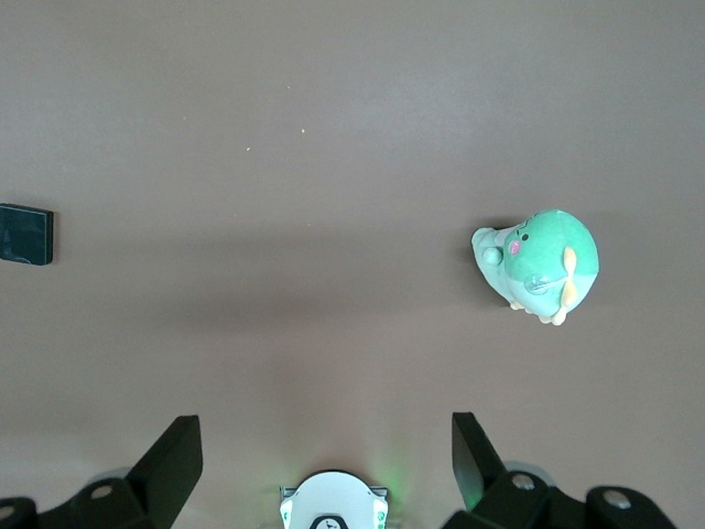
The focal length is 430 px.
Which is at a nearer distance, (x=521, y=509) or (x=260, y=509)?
(x=521, y=509)

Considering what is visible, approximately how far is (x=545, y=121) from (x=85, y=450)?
91.7cm

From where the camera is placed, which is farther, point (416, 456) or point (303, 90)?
point (416, 456)

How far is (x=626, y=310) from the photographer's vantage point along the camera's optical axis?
66.0cm

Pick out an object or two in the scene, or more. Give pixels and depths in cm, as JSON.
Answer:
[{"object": "toy", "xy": [541, 265], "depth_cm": 46.8}]

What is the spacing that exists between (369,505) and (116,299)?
534mm

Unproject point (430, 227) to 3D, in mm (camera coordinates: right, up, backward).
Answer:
(111, 57, -633)

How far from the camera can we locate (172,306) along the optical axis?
0.67 metres

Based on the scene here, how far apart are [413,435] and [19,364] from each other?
666mm

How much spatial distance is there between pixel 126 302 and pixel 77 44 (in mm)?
373

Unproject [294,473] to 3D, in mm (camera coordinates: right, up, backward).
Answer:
(-106, -362, -742)

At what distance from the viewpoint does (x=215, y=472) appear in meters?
0.74

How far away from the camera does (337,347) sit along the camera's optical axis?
682 mm

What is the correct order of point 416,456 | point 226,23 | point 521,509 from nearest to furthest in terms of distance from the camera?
point 521,509, point 226,23, point 416,456

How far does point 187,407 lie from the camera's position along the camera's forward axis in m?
0.71

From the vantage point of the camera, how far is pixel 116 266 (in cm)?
65.4

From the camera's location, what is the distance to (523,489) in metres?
0.10

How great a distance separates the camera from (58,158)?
2.019 feet
